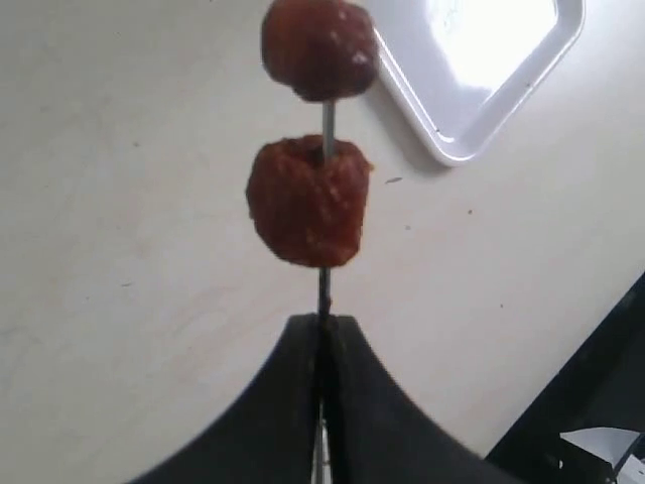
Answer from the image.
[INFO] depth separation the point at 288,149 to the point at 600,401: 42.9 centimeters
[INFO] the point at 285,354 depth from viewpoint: 9.4 centimeters
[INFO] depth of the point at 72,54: 21.2 centimeters
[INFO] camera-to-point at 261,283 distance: 26.2 centimeters
